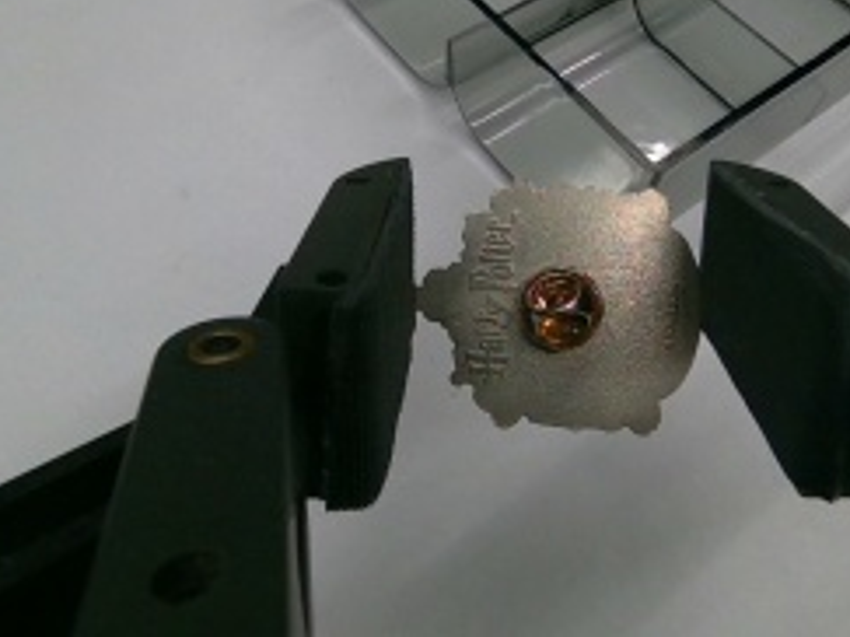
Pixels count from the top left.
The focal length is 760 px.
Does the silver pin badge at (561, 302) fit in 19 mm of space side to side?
No.
